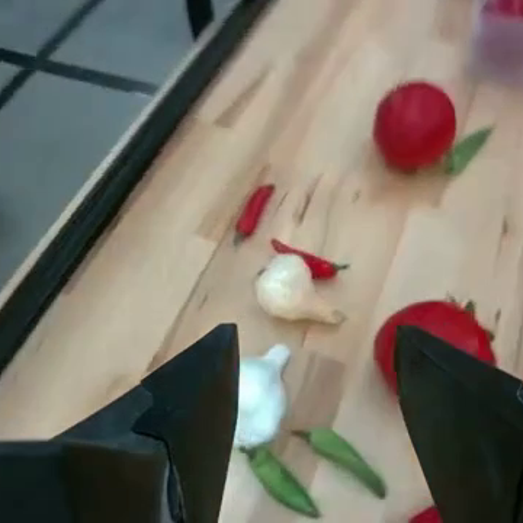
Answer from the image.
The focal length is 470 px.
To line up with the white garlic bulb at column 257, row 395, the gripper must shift left.
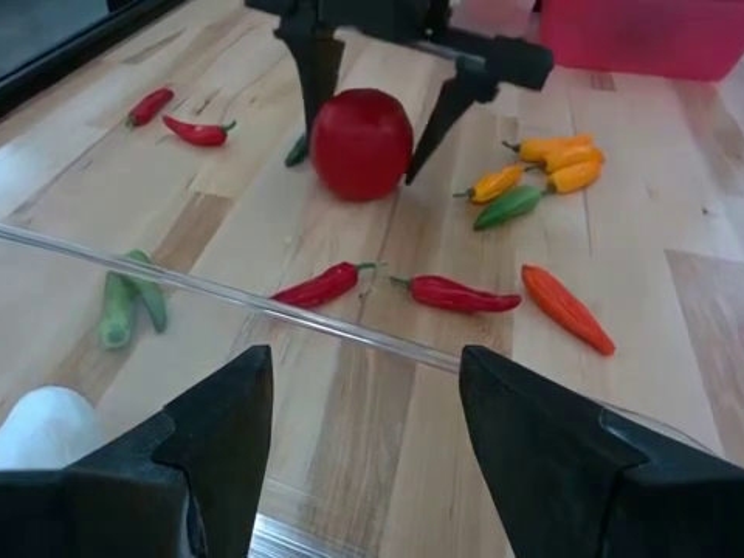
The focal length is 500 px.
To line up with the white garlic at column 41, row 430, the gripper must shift left.
